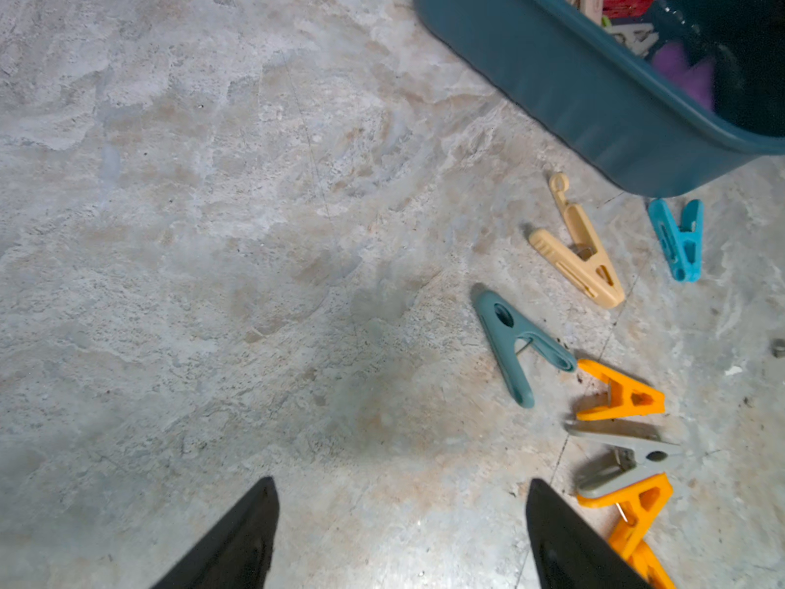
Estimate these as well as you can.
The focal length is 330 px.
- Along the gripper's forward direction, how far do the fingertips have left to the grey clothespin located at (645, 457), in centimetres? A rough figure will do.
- Estimated 5 centimetres.
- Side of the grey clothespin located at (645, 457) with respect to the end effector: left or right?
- Confirmed: right.
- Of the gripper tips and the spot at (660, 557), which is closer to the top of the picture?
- The gripper tips are nearer the top of the picture than the spot at (660, 557).
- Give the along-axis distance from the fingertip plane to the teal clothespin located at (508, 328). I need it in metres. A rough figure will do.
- Approx. 0.08 metres.
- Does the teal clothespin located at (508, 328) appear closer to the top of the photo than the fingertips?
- Yes.
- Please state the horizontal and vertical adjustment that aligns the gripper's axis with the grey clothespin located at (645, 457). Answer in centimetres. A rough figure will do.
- Shift 12 centimetres to the right and 5 centimetres down.
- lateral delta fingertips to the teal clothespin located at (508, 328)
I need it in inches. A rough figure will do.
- 2 inches to the right, more or less.
